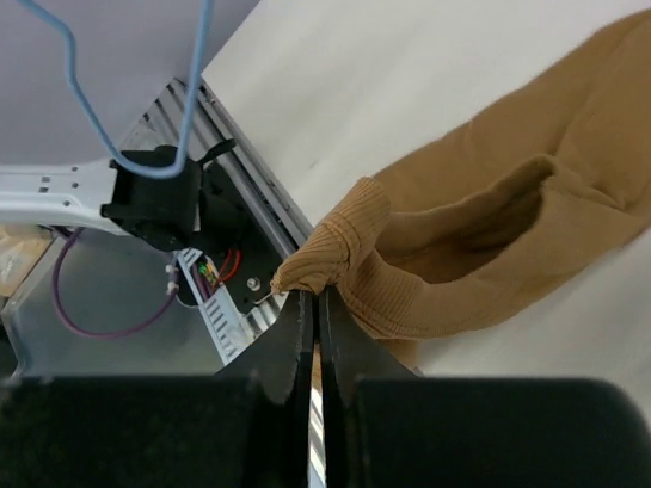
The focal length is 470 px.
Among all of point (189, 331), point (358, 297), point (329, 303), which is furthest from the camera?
point (189, 331)

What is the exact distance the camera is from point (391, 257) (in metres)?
0.35

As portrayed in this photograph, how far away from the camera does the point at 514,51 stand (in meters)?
0.41

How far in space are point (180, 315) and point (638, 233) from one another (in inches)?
18.03

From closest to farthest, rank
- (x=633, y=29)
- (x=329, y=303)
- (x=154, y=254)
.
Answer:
(x=329, y=303) → (x=633, y=29) → (x=154, y=254)

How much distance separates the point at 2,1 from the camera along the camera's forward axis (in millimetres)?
539

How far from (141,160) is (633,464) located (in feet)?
1.47

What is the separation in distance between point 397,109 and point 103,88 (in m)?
0.45

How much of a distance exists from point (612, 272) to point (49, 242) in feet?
2.63

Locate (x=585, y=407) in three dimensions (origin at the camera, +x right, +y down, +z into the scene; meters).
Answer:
(0.018, 0.011, 0.033)

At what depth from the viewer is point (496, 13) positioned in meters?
0.42

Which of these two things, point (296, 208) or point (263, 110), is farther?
point (263, 110)

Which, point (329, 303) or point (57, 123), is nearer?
point (329, 303)

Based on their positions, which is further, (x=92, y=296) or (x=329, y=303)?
(x=92, y=296)

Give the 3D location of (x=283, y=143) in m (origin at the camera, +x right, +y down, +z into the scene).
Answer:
(-0.048, -0.115, 0.533)

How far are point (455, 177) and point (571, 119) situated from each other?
95mm

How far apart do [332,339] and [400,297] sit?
107 millimetres

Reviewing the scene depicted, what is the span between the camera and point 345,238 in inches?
5.52

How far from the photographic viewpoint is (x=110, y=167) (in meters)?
0.42

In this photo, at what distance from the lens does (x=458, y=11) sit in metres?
0.45

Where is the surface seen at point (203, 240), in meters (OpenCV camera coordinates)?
(-0.126, -0.004, 0.485)

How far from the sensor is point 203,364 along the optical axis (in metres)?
0.51

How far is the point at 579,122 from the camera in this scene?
1.103ft
